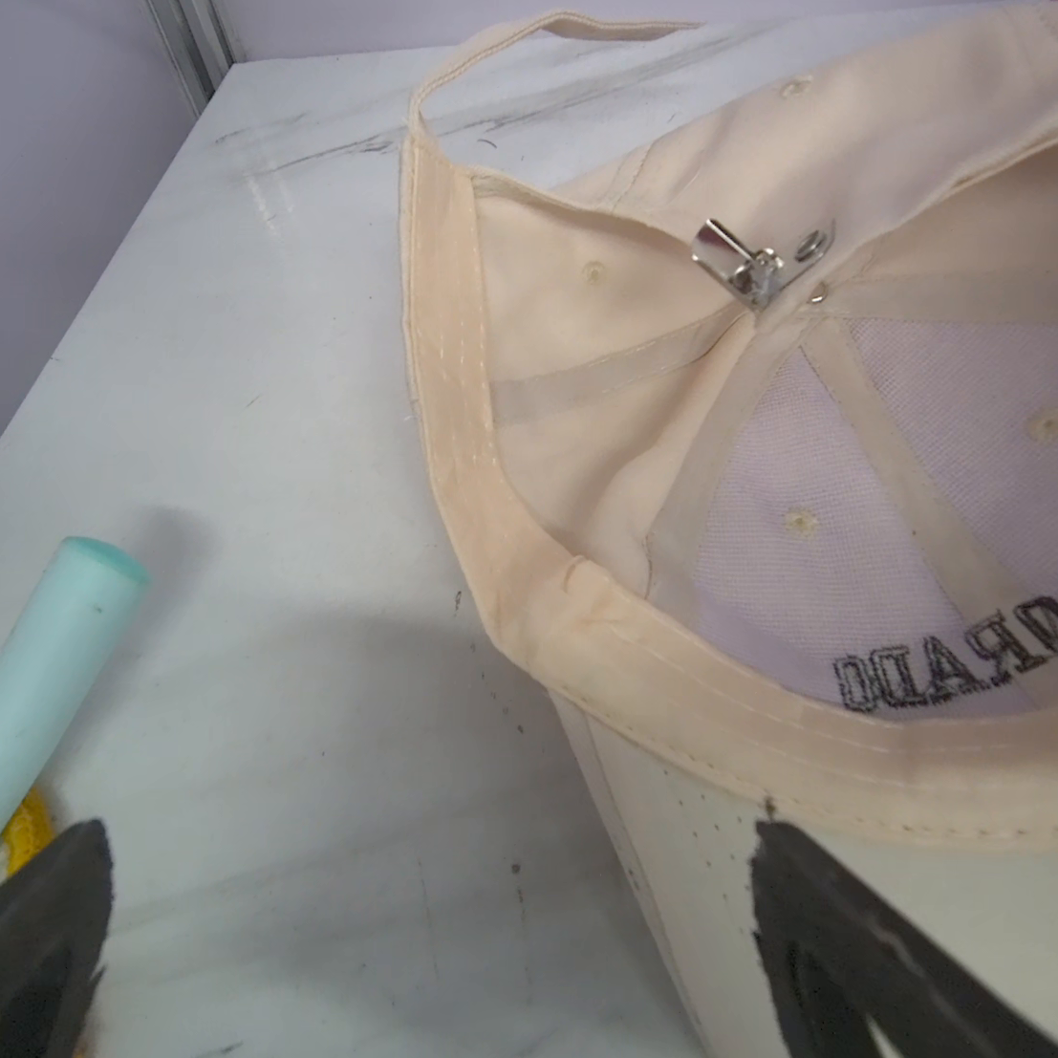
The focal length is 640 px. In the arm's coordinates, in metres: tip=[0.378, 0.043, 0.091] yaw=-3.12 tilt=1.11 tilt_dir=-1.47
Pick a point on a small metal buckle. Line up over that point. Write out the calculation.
Small metal buckle: pixel (755, 271)
Where the gripper would land: (487, 911)
Gap right in the image ≈ 0.079 m
Gap up in the image ≈ 0.118 m
Image right, in the arm's axes = (cos(yaw), sin(yaw)) = (cos(-3.12), sin(-3.12)) = (-1.000, -0.022)
Image up, in the arm's axes = (-sin(yaw), cos(yaw)) = (0.022, -1.000)
Move = gap right × image right + gap up × image up = 0.079 × (-1.000, -0.022) + 0.118 × (0.022, -1.000) = (-0.076, -0.120) m
Goal = tip + move = (0.378, 0.043) + (-0.076, -0.120) = (0.302, -0.077) m
Length of the move = √((-0.076)² + (-0.120)²) = 0.142 m
Lined up before the move (within 0.02 m)? 0.142 ≥ 0.02, so no
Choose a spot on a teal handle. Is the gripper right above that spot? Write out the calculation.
Teal handle: pixel (80, 610)
Where the gripper would land: (487, 911)
Gap right in the image ≈ -0.097 m
Gap up in the image ≈ 0.060 m
Image right, in the arm's axes = (cos(yaw), sin(yaw)) = (cos(-3.12), sin(-3.12)) = (-1.000, -0.022)
Image up, in the arm's axes = (-sin(yaw), cos(yaw)) = (0.022, -1.000)
Move = gap right × image right + gap up × image up = -0.097 × (-1.000, -0.022) + 0.060 × (0.022, -1.000) = (0.098, -0.058) m
Goal = tip + move = (0.378, 0.043) + (0.098, -0.058) = (0.476, -0.015) m
Length of the move = √(0.098² + (-0.058)²) = 0.114 m
Lined up (within 0.02 m)? 0.114 ≥ 0.02, so no
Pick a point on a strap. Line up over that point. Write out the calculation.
Strap: pixel (564, 24)
Where the gripper would land: (487, 911)
Gap right in the image ≈ 0.066 m
Gap up in the image ≈ 0.400 m
Image right, in the arm's axes = (cos(yaw), sin(yaw)) = (cos(-3.12), sin(-3.12)) = (-1.000, -0.022)
Image up, in the arm's axes = (-sin(yaw), cos(yaw)) = (0.022, -1.000)
Move = gap right × image right + gap up × image up = 0.066 × (-1.000, -0.022) + 0.400 × (0.022, -1.000) = (-0.057, -0.401) m
Goal = tip + move = (0.378, 0.043) + (-0.057, -0.401) = (0.321, -0.358) m
Length of the move = √((-0.057)² + (-0.401)²) = 0.405 m
Lined up before the move (within 0.02 m)? 0.405 ≥ 0.02, so no
